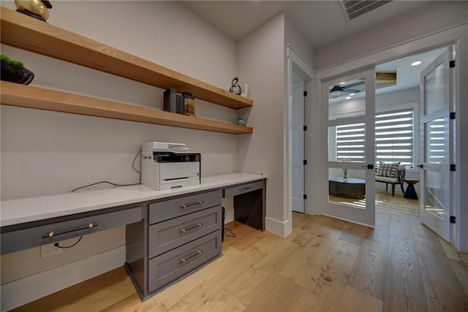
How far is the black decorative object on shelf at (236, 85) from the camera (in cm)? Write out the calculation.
Endpoints: (236, 76), (236, 94)
True size ≈ 26.4 cm
Apparent size = 94 − 76 = 18 px
Focal length ≈ 170 px
Depth = focal length × true size ÷ apparent size = 170 × 26.4 ÷ 18 = 249.3 cm
